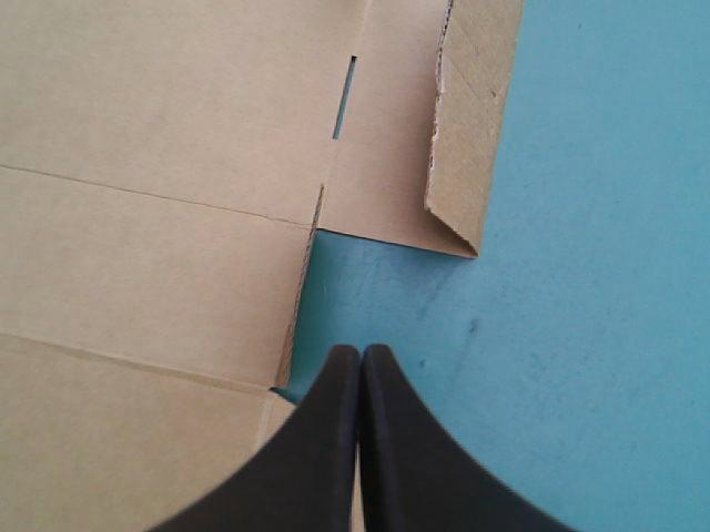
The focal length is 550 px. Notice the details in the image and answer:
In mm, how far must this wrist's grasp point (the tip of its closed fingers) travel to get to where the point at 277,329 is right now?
223

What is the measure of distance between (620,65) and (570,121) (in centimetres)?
5.2

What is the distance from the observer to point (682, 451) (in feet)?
1.045

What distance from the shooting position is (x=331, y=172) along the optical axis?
0.358 m

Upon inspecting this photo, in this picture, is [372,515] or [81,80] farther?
[81,80]

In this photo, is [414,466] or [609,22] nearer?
[414,466]

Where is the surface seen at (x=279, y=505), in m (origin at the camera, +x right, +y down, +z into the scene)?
(-0.009, 0.031, 0.063)

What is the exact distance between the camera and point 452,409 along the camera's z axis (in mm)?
327

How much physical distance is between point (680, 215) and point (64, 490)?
0.407 meters

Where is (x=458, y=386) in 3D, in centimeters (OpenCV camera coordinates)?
(6.3, 8.8, 32.9)

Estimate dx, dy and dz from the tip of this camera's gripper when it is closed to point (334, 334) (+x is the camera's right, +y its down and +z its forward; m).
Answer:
(-0.013, 0.026, 0.215)

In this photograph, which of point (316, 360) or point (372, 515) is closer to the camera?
point (372, 515)

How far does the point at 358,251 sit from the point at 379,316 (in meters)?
0.043

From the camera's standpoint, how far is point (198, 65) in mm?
375

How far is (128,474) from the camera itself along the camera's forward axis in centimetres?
32.5

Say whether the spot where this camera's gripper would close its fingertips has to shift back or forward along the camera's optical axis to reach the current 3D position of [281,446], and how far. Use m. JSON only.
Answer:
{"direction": "back", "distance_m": 0.043}

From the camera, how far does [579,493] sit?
0.316 m

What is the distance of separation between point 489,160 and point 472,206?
0.040 metres

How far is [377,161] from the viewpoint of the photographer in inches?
14.09

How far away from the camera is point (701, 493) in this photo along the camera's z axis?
0.314 m

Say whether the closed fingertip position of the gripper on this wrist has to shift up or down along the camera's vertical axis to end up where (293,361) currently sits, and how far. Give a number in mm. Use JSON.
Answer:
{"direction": "down", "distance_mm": 42}

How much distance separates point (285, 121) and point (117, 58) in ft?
0.414

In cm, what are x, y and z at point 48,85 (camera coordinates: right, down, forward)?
(-20.8, -10.5, 37.6)

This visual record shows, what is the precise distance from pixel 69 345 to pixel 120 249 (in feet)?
0.215

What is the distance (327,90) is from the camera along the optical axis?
369 millimetres
